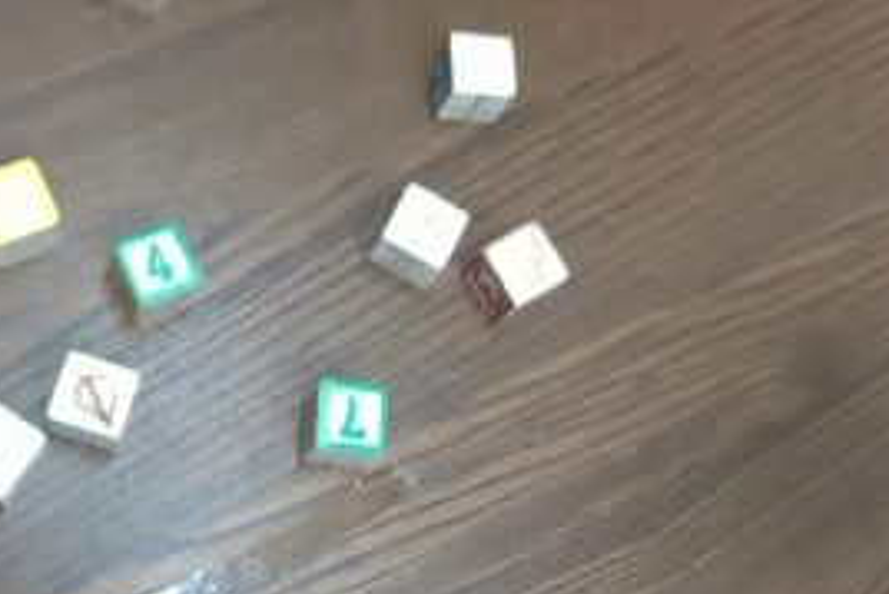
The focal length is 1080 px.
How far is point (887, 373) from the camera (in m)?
0.54
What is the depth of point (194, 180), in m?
0.49
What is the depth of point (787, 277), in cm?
54.3
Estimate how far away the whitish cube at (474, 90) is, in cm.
48.4
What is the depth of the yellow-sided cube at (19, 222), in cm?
44.1
